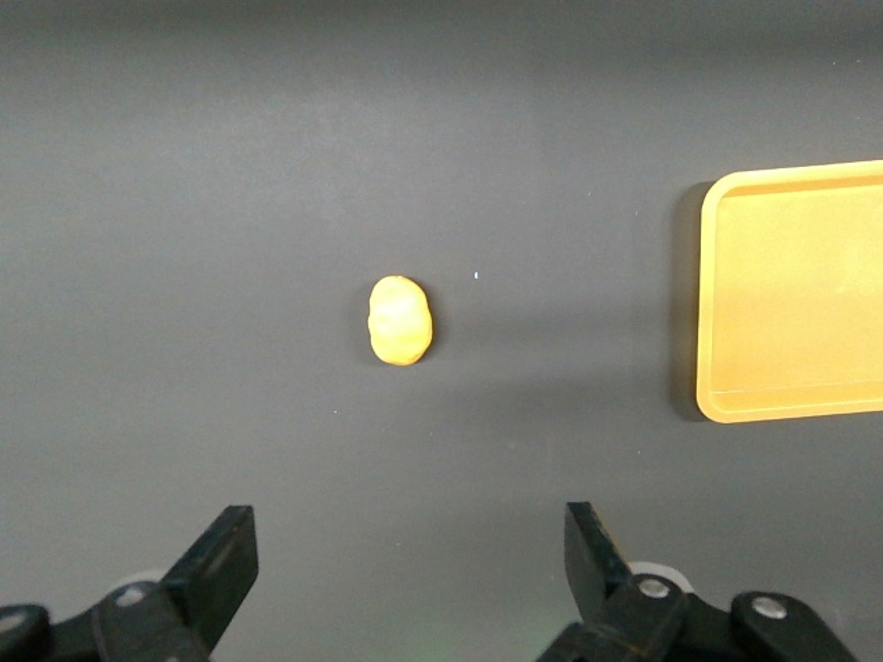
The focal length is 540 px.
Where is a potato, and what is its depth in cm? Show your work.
Location: (402, 322)
Edges: (401, 276), (401, 366)
Span in the image = 366 - 276 = 90 px
Actual span ≈ 9.2 cm
Distance from the camera = focal length × actual span / span in the image = 540 × 9.2 / 90 = 55.2 cm
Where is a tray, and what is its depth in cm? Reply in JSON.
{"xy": [718, 295], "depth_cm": 57.0}
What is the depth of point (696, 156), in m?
0.542
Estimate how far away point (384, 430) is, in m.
0.607
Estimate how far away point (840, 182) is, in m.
0.539
